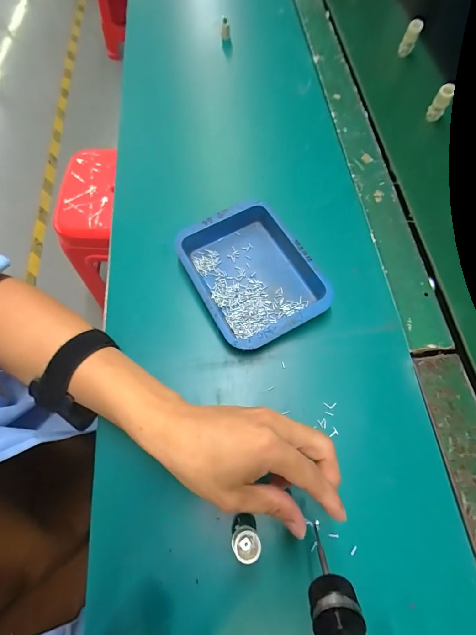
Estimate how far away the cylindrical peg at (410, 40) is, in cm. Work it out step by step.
Edge pixels: (419, 18), (401, 57)
Physical size ≈ 6.9 cm
Apparent size = √((419 − 401)² + (57 − 18)²) = 43 px
Focal length ≈ 300 px
Depth = focal length × physical size ÷ apparent size = 300 × 6.9 ÷ 43 = 48.1 cm
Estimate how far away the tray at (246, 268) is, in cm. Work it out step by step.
Edge pixels: (221, 213), (287, 333)
Physical size ≈ 14.7 cm
Apparent size = √((287 − 221)² + (333 − 213)²) = 137 px
Depth = focal length × physical size ÷ apparent size = 300 × 14.7 ÷ 137 = 32.2 cm
